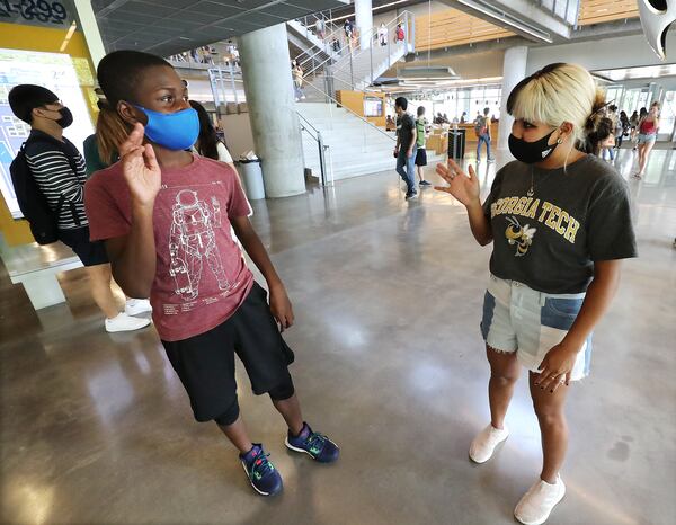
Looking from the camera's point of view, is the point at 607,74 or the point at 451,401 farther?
the point at 607,74

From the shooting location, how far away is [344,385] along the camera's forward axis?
210cm

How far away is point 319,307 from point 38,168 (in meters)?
2.16

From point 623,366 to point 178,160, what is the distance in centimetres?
260

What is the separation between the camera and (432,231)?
4.72 meters

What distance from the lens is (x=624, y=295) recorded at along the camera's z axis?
289cm

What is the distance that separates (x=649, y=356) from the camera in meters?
2.18

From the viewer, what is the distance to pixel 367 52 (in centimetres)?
1430

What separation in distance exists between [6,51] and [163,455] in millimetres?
3853

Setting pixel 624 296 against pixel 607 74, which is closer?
pixel 624 296

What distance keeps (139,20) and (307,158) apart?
419cm

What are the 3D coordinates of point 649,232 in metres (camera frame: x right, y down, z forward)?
(3.74, -0.36, 4.23)

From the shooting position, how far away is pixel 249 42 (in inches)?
255

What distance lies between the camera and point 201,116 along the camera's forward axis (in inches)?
85.1

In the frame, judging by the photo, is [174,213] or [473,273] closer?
[174,213]

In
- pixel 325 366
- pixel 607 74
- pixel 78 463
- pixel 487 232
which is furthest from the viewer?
pixel 607 74

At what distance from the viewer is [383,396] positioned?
200 cm

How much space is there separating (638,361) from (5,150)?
18.4ft

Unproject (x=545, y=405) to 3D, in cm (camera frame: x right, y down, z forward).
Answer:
(71, 49, 121)

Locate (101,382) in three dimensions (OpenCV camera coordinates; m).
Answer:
(-1.51, 0.77, 2.25)

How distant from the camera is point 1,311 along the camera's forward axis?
331 cm

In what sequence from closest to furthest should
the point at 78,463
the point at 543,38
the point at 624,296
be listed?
1. the point at 78,463
2. the point at 624,296
3. the point at 543,38

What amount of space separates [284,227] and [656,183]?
7192 mm
